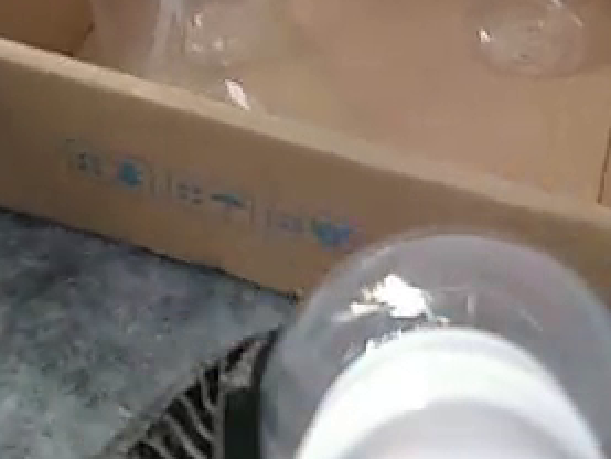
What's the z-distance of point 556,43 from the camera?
29.3cm

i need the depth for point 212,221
22.5cm

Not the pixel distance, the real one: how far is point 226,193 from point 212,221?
1.2cm

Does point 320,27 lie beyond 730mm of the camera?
no

